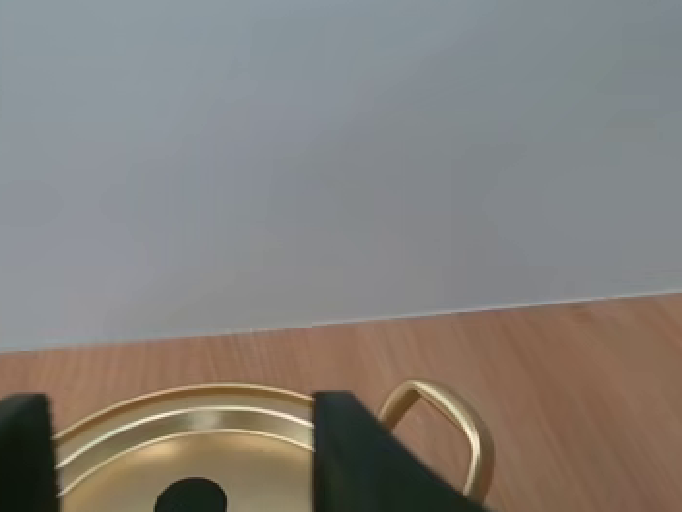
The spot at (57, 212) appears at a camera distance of 39.5 centimetres.
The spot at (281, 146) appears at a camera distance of 39.3 centimetres.
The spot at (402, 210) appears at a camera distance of 42.5 centimetres.
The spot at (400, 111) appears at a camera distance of 39.2 centimetres.
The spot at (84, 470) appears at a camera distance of 27.6 centimetres.
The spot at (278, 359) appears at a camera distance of 43.3 centimetres.
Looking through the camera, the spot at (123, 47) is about 35.2 centimetres away.
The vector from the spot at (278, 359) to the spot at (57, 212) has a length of 14.8 centimetres.
